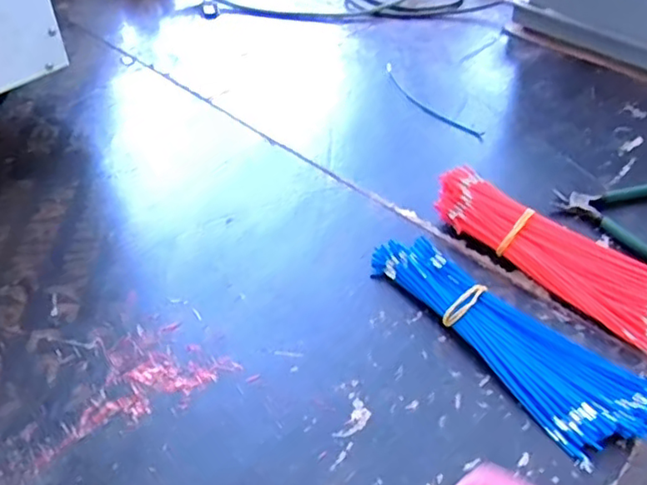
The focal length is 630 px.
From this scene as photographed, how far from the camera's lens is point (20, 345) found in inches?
20.33

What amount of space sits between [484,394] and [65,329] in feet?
1.118

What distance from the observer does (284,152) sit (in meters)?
0.697

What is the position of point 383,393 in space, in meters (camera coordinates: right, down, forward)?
(0.046, 0.114, 0.473)

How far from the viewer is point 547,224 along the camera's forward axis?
56.5cm

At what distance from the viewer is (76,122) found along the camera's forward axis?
74.6 centimetres

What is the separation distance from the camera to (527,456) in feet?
1.418

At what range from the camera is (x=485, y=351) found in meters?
0.488

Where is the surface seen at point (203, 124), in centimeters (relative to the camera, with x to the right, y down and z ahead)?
(-13.7, -13.6, 73.2)

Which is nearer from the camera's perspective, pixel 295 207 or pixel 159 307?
pixel 159 307

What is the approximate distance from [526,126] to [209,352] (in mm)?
472

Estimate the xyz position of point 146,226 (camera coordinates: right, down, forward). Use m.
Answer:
(-0.171, -0.016, 0.618)

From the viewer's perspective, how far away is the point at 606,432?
1.411ft

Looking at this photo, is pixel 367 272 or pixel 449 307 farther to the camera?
pixel 367 272

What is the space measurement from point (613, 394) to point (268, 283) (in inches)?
11.44

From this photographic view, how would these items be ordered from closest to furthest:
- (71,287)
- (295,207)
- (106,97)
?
(71,287) < (295,207) < (106,97)

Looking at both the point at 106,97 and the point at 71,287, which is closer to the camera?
the point at 71,287

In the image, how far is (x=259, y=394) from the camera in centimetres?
47.6

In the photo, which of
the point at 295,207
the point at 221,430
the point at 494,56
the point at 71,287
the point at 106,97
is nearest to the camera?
the point at 221,430

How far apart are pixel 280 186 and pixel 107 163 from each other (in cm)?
19.5

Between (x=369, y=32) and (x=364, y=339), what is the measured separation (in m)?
0.574

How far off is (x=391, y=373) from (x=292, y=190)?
0.240 meters

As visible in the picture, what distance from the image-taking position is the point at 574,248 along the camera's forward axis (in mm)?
541
